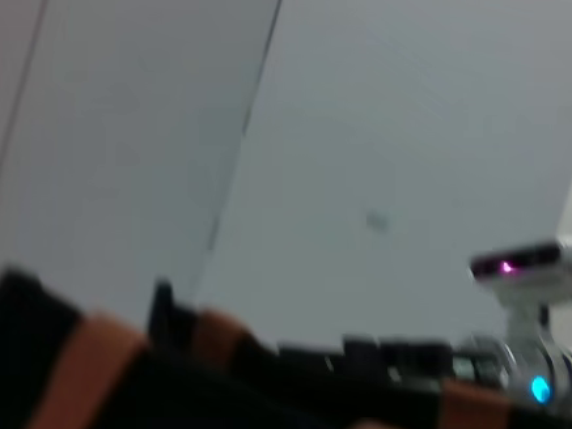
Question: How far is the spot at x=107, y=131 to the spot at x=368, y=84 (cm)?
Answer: 34.3 cm or so.

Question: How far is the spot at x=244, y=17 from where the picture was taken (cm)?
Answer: Maybe 96.0 cm.

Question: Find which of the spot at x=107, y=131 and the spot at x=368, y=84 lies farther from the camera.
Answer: The spot at x=368, y=84 is further.

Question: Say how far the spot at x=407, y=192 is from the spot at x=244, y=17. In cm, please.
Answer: About 28.8 cm.

